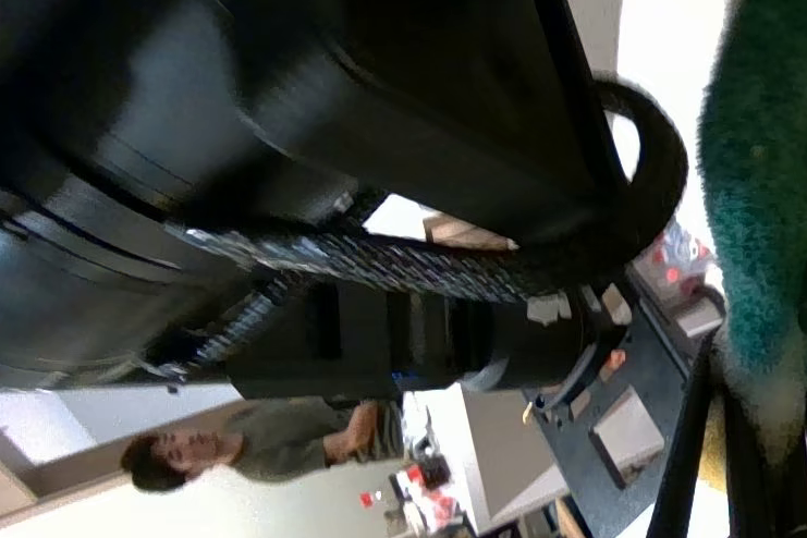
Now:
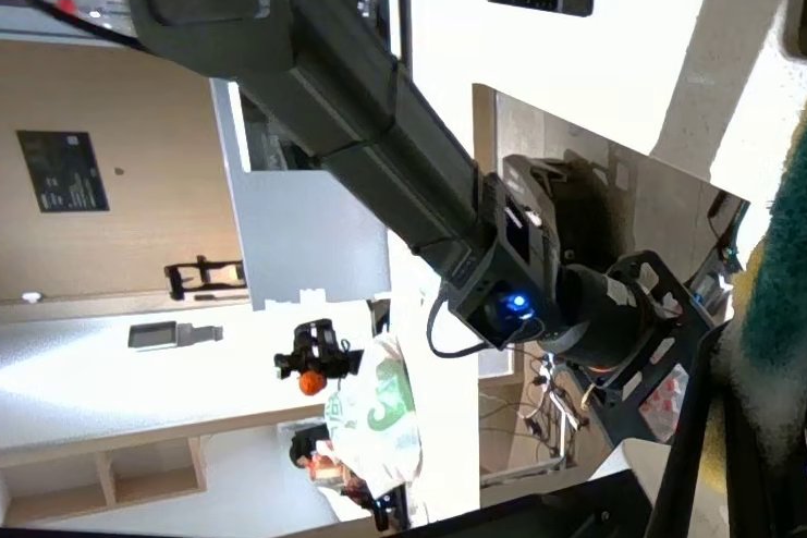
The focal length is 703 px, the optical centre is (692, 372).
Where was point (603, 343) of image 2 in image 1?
[534, 374]
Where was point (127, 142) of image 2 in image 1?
out of view
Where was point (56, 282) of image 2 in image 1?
out of view
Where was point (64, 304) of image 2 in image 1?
out of view
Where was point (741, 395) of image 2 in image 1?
on the gripper
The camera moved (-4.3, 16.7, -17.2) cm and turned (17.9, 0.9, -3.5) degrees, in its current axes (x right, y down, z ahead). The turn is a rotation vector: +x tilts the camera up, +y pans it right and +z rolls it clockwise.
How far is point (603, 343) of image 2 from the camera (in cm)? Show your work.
In image 1: (534, 374)
Lens distortion: small
With the camera's turn undone = (534, 374) rotated by (-17.9, -0.9, 3.5) degrees = (507, 591)
Parallax in y = 591 - 343 = 248 px
Pixels from centre = 591 - 372 = 219 px
Depth = (focal length * move down - pixels from centre * move ahead) / parallax = (703 * 16.7 - 219 * (-17.2)) / 248 = (11740.1 - (-3766.8)) / 248 = 15506.9 / 248 = 62.5 cm
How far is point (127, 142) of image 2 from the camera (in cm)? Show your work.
In image 1: out of view, so can't triangulate
Depth ~ 264.6 cm
